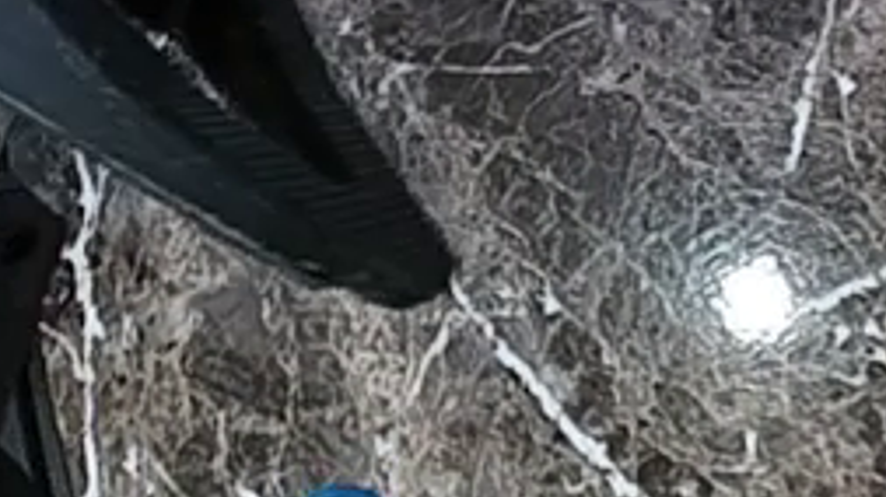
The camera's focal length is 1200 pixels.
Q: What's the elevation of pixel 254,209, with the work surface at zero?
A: 306 mm.
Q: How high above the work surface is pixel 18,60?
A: 322 mm.
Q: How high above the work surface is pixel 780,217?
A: 0 mm.
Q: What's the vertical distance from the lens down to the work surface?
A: 396 mm.
